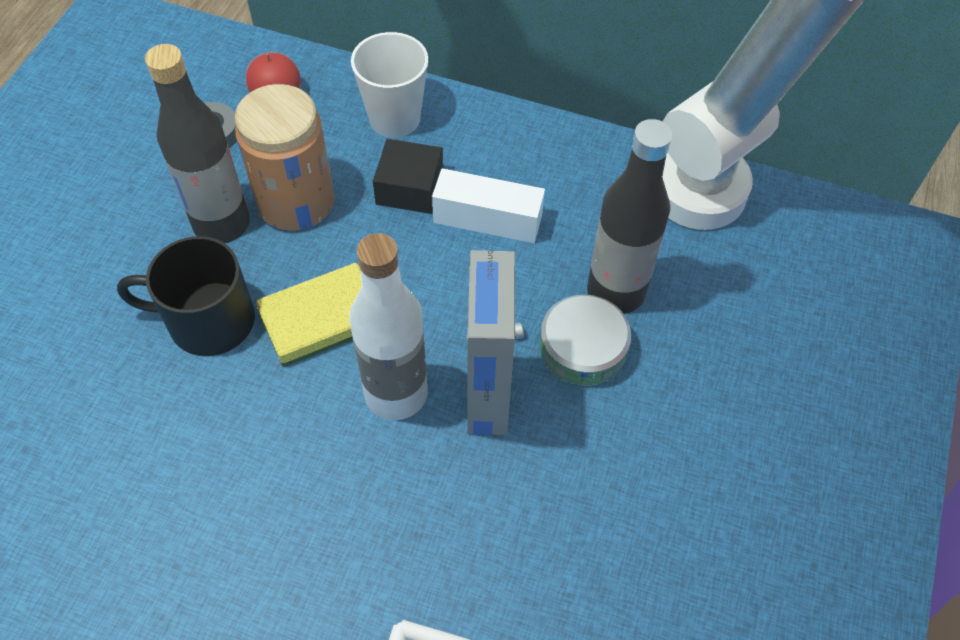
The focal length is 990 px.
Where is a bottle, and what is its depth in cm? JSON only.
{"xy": [196, 151], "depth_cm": 90.2}
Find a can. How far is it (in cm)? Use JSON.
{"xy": [584, 339], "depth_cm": 92.6}
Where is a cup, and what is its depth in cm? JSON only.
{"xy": [391, 68], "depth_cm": 109.0}
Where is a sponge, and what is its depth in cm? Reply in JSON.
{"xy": [311, 314], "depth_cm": 95.0}
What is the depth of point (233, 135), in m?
1.08
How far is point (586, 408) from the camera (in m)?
0.93
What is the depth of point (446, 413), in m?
0.92
